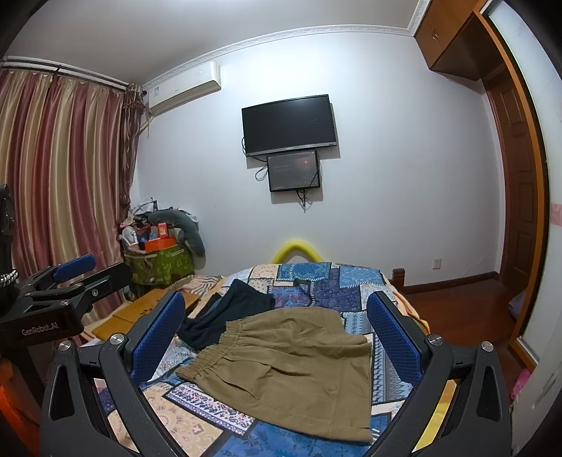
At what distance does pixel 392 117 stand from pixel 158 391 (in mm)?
2039

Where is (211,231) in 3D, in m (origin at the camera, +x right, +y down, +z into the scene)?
(-0.587, -0.011, 1.956)

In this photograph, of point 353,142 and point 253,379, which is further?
point 353,142

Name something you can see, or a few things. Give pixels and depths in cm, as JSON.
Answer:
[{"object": "dark garment", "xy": [225, 313], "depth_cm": 70.5}]

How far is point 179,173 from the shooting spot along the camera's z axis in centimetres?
193.2

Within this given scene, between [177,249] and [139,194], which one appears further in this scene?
[139,194]

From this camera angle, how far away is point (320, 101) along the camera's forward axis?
1.455m

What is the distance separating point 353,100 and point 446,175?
1.008 m

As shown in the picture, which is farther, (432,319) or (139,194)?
(139,194)

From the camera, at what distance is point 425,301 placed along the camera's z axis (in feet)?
4.705

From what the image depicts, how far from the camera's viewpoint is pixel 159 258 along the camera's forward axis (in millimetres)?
1595

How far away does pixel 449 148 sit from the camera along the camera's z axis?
1.313 metres

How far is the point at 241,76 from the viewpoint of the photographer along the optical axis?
161.4 centimetres

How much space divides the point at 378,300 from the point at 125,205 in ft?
7.971

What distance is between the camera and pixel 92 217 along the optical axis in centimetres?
140.1

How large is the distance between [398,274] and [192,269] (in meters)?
1.770

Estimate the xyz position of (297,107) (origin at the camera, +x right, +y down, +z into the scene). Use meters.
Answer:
(0.177, -0.985, 1.505)

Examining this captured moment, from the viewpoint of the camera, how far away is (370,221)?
1.614m
